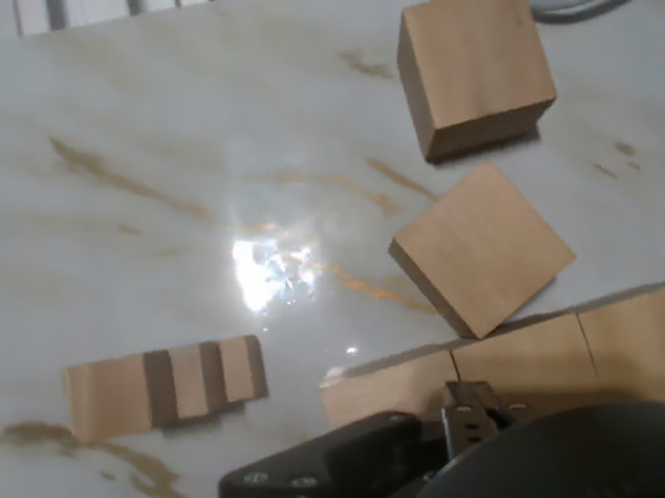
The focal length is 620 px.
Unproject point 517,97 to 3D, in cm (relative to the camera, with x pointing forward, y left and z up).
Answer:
(28.7, -8.5, 7.0)

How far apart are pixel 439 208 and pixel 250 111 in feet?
0.43

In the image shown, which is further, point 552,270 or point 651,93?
point 651,93

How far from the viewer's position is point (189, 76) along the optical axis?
1.159 ft

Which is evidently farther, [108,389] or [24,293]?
[24,293]

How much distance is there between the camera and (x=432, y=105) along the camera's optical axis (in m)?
0.29

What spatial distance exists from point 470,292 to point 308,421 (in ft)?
0.38

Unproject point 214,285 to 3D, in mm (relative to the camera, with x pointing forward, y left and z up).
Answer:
(338, 63, -20)

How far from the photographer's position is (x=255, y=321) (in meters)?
0.34

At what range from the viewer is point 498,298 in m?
0.28

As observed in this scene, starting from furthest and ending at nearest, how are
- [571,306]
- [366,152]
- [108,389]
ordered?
[366,152], [571,306], [108,389]

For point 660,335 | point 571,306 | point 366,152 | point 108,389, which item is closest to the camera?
point 108,389

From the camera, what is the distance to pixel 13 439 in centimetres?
33.2

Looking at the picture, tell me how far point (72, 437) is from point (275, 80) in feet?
0.71

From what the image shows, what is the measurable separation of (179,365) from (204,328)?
62 millimetres

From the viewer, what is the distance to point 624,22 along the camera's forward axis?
34.8cm

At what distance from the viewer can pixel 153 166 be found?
0.35 metres

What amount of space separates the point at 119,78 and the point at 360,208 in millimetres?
152

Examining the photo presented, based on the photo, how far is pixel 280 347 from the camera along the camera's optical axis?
333 millimetres

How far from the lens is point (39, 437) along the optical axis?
331 millimetres

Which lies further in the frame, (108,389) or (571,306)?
(571,306)

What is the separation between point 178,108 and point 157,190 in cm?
4.7

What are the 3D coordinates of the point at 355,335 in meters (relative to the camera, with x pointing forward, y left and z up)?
(0.332, -0.012, -0.046)
